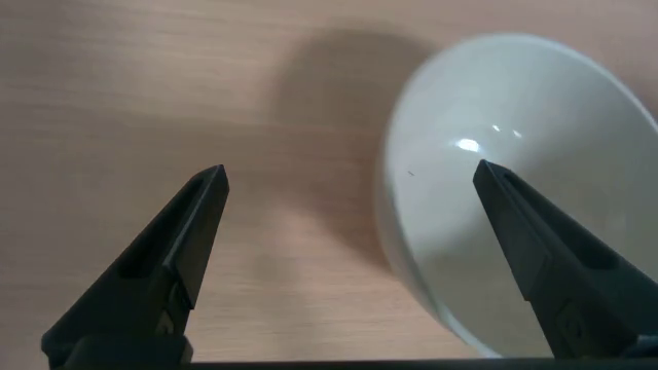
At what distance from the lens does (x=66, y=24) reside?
0.502 feet

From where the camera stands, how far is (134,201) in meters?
0.139

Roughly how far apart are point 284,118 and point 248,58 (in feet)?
0.125

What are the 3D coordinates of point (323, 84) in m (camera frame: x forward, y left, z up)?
(0.180, 0.002, 0.056)

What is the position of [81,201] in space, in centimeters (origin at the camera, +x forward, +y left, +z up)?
(13.4, 10.0, -0.5)

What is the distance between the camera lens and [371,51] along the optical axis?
19.5 cm

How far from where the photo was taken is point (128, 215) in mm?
137

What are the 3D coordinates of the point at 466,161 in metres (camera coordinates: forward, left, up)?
(0.179, -0.074, 0.015)

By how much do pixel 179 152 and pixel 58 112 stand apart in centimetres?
5.2

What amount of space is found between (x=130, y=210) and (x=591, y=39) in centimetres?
33.4

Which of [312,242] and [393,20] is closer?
[312,242]

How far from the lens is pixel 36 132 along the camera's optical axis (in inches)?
5.39

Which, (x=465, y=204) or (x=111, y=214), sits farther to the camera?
(x=465, y=204)

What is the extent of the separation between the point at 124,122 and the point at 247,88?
58 millimetres

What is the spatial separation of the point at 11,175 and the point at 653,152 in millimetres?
268

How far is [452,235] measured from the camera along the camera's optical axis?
0.174 meters

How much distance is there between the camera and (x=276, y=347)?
0.137m

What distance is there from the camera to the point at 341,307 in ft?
0.488

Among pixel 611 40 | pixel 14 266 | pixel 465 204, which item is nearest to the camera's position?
pixel 14 266

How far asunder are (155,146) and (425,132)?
0.419ft

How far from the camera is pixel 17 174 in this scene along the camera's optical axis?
13.1cm

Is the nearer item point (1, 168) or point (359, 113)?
point (1, 168)

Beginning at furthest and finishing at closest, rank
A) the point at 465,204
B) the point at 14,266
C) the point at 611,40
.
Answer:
1. the point at 611,40
2. the point at 465,204
3. the point at 14,266
